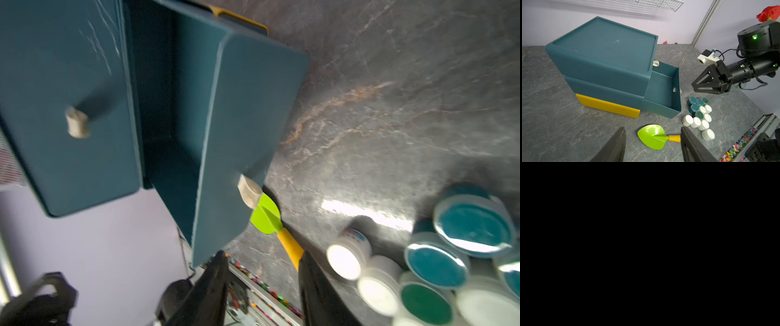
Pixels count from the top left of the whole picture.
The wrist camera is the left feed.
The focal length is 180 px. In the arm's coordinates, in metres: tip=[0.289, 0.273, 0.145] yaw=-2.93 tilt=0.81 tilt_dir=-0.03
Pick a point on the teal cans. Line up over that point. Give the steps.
Teal cans: at (473, 226)
Spot straight below the gripper: (357, 184)
Offset right in the image ≈ 0.076 m
Offset up in the image ≈ 0.008 m, ignoring height (the point only appears below the landing spot because of the viewpoint)
Image right, in the arm's axes = (cos(yaw), sin(yaw)) = (cos(-2.93), sin(-2.93)) = (-0.978, -0.210)
Image up, in the arm's axes = (-sin(yaw), cos(yaw)) = (0.210, -0.978)
Move = offset right · image right + offset up · image up = 0.076 · (-0.978, -0.210) + 0.008 · (0.210, -0.978) = (-0.073, -0.024) m
Target = tip + move = (0.289, 0.273) + (-0.073, -0.024) = (0.216, 0.249) m
Distance to move = √((-0.073)² + (-0.024)²) = 0.077 m
Lined up to begin with (within 0.02 m)? 0.077 ≥ 0.02, so no
